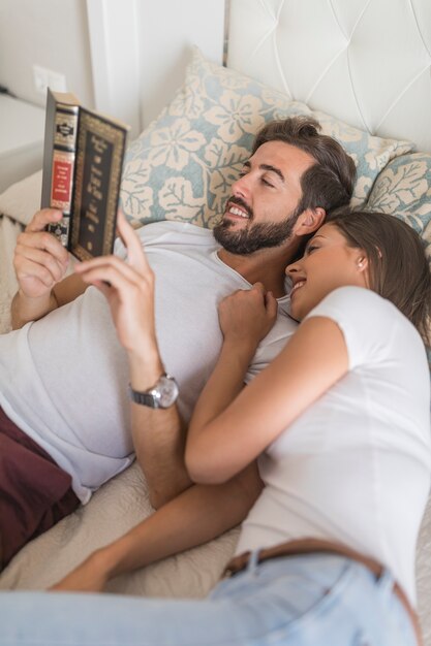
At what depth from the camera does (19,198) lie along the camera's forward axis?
1.77m

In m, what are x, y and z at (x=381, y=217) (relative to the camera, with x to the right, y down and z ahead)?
(0.36, -0.23, 1.18)

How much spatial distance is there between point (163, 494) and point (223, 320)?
371mm

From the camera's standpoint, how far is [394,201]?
1326 mm

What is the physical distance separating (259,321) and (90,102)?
1.60 m

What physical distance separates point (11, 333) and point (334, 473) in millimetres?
763

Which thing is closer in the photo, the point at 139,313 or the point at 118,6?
the point at 139,313

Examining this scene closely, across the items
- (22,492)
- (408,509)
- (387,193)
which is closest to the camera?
(408,509)

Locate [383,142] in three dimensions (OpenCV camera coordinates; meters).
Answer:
(0.45, -0.48, 1.46)

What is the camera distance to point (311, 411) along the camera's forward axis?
2.80 ft

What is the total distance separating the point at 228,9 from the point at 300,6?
0.97 feet

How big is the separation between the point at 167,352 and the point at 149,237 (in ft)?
1.24

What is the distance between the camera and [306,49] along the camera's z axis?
1589mm

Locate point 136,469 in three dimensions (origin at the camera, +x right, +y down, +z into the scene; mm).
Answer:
(-168, 313, 1179)

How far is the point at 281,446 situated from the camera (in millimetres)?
862

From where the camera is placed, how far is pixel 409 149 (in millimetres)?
1443

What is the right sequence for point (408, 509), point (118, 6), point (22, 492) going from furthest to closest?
point (118, 6) → point (22, 492) → point (408, 509)

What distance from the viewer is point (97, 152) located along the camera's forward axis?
83 cm

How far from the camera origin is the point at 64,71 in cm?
231

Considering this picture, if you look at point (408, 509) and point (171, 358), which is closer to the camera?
point (408, 509)

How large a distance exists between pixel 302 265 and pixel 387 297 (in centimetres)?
18

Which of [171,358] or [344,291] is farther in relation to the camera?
[171,358]

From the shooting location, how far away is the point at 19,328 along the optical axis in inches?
50.4
